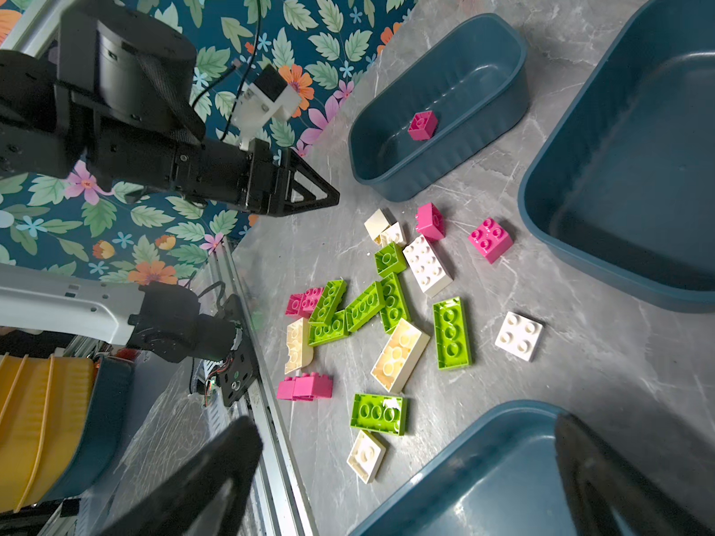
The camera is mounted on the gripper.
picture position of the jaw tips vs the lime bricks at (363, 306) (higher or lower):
lower
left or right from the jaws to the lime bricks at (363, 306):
left
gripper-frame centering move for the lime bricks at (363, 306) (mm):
43 left, 130 down
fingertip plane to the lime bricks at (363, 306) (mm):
248
